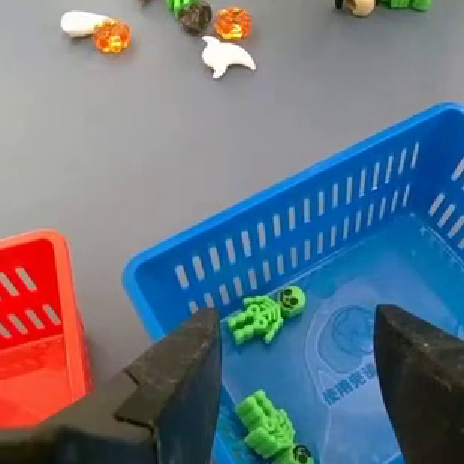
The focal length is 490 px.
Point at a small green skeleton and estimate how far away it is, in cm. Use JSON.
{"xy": [256, 322], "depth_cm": 20.0}
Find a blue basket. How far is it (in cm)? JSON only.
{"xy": [425, 225], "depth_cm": 23.4}
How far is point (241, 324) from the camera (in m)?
0.202
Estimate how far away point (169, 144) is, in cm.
26.9
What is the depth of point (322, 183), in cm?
18.7
